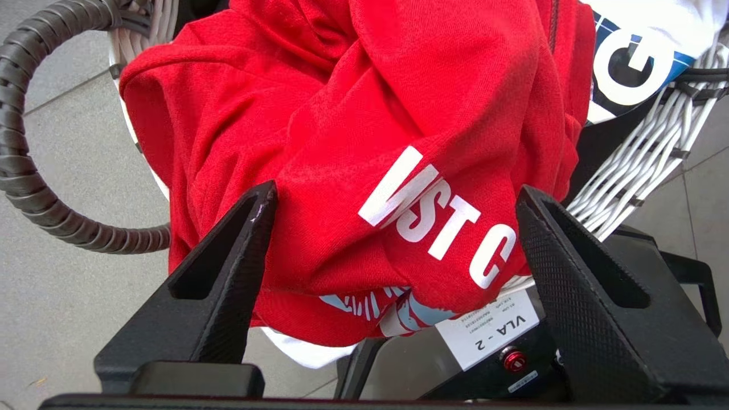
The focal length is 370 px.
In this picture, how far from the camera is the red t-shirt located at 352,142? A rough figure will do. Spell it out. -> one hundred twenty-four millimetres
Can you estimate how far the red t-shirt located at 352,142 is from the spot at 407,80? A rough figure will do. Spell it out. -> twenty-seven millimetres
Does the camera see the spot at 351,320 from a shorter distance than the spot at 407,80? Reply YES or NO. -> NO
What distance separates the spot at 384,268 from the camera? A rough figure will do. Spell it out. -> one hundred twenty-three millimetres
